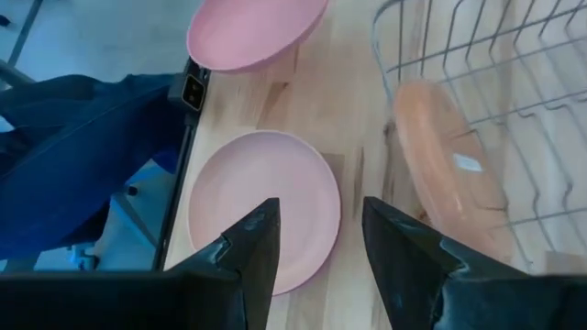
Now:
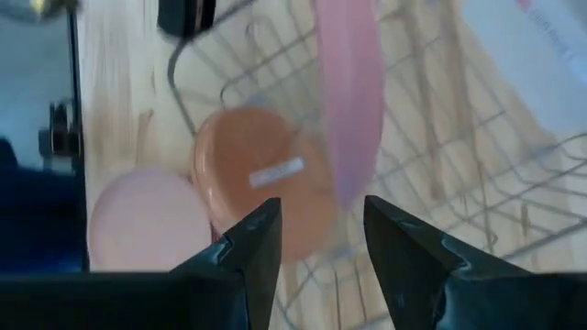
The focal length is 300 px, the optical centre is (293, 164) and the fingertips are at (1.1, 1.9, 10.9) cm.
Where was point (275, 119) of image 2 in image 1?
[456, 111]
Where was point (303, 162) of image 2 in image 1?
[480, 167]
